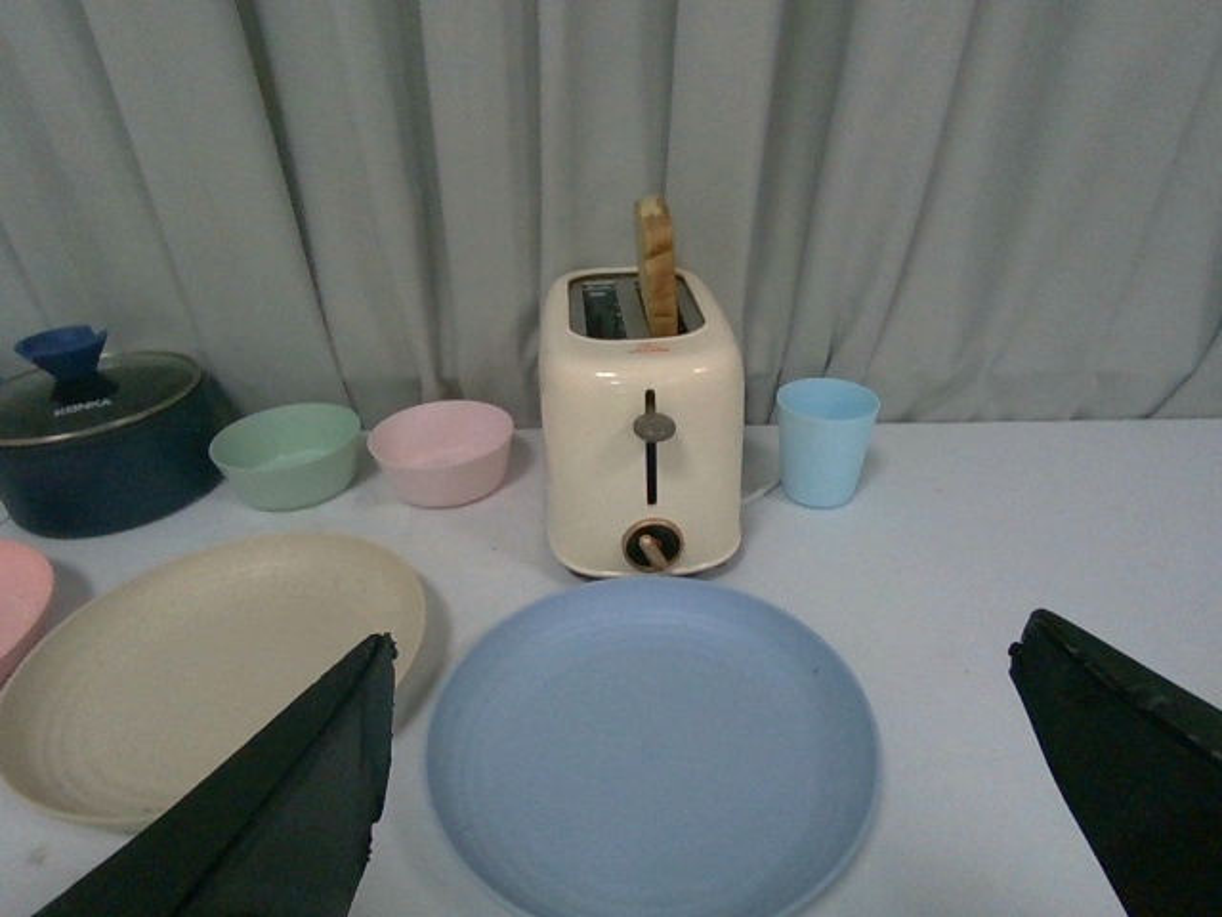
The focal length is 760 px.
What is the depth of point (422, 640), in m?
0.481
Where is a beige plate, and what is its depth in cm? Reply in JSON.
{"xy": [193, 660], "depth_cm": 46.4}
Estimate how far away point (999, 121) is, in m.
0.564
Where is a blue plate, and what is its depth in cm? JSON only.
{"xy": [650, 747], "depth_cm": 39.9}
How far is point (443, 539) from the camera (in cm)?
57.4
